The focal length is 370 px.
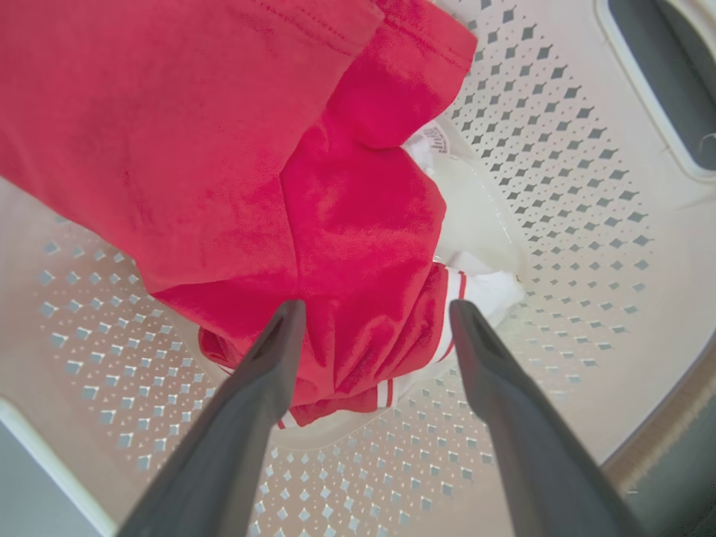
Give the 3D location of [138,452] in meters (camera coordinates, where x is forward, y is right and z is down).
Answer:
(0.174, -0.102, 0.085)

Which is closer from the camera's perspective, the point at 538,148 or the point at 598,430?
the point at 598,430

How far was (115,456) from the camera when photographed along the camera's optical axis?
163mm

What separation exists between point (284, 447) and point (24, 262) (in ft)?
0.587

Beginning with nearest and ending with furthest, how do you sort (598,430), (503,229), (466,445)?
(598,430)
(466,445)
(503,229)

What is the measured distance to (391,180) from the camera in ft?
0.561

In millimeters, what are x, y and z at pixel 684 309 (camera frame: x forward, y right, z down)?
(146, 143, 18)

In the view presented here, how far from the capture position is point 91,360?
0.180 meters

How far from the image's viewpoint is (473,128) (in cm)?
22.4

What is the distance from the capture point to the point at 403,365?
169 millimetres

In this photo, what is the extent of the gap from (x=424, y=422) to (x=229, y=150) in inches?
6.94

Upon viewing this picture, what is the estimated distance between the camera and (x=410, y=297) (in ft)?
0.521

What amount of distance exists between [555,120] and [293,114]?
133mm

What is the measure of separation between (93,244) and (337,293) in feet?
0.443

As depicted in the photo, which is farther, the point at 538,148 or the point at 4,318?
the point at 538,148

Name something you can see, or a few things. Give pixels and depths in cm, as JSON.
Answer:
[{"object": "basket", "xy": [579, 224], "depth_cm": 19.5}]

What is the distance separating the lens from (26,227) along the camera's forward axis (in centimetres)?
15.3

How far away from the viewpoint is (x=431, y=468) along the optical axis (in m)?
0.180
